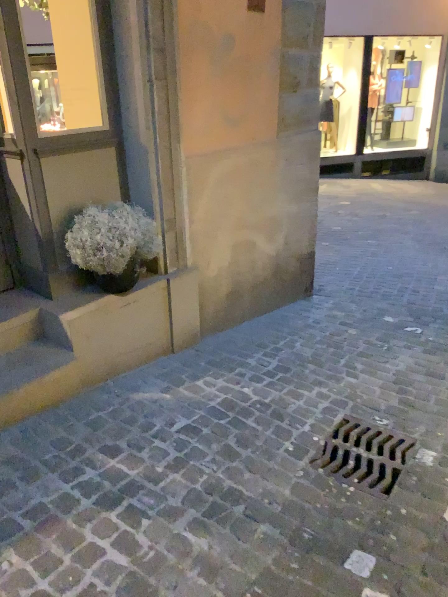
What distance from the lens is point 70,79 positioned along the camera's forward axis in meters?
2.82

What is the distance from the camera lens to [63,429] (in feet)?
7.32

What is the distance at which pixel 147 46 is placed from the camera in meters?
2.45

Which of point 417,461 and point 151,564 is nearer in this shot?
point 151,564

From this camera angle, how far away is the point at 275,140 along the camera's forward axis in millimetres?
3393

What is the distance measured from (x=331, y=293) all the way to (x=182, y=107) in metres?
2.33

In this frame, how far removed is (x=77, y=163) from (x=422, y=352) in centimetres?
246

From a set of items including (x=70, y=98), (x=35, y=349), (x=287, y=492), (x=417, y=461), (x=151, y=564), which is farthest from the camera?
(x=70, y=98)

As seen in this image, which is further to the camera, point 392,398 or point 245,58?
point 245,58

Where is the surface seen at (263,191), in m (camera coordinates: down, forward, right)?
(-0.70, 3.42, 0.28)

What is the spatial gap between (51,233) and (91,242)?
0.88 feet

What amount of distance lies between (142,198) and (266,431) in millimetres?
1433

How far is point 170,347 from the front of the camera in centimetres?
301

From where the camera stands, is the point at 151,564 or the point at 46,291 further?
the point at 46,291

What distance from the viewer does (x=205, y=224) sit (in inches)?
119

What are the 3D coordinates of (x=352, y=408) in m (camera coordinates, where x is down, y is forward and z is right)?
(0.62, 2.63, 0.69)

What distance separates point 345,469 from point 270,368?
88cm

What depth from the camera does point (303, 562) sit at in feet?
5.50

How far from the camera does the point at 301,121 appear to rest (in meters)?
3.57

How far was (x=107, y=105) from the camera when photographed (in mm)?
2641

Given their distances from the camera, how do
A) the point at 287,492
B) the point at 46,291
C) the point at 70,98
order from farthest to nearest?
the point at 70,98
the point at 46,291
the point at 287,492

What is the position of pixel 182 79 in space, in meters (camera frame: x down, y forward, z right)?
(-1.12, 2.61, -0.22)

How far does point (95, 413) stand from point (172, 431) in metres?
0.39
